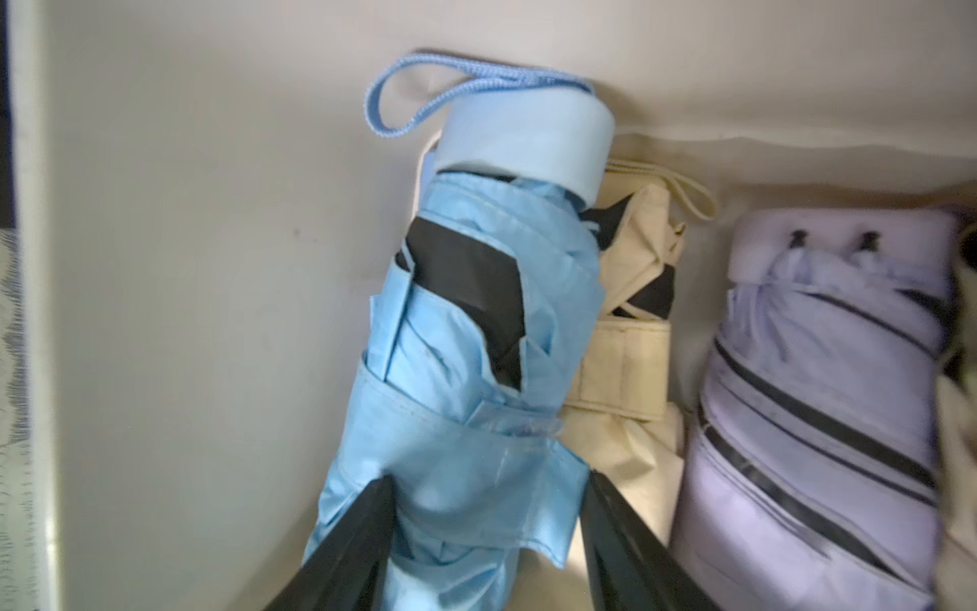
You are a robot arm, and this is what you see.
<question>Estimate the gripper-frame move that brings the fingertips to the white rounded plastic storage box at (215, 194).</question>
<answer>2.6 in to the left; 2.8 in up; 0.9 in forward</answer>
